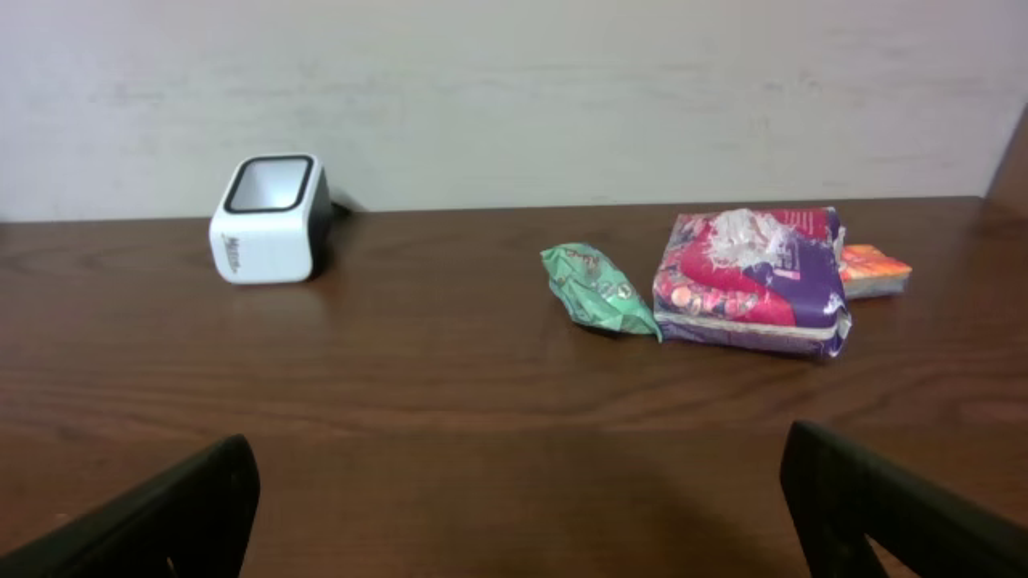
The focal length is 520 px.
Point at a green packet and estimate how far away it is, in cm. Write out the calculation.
Position in the image: (590, 286)
Edges: (573, 318), (625, 278)
Size in pixels = √((625 - 573)² + (318 - 278)²) = 66 px
Real size ≈ 5.1 cm
Depth = focal length × real size / size in pixels = 520 × 5.1 / 66 = 40.2 cm
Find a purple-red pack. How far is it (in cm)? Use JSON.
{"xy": [747, 283], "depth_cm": 35.8}
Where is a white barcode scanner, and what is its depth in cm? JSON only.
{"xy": [273, 215], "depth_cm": 45.3}
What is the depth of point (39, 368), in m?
0.386
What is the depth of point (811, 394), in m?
0.336
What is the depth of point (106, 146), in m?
0.577
